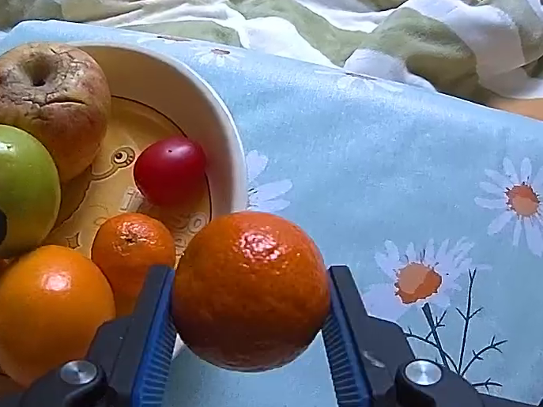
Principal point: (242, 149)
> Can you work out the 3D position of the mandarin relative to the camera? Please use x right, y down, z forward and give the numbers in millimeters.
(1, 26, 95)
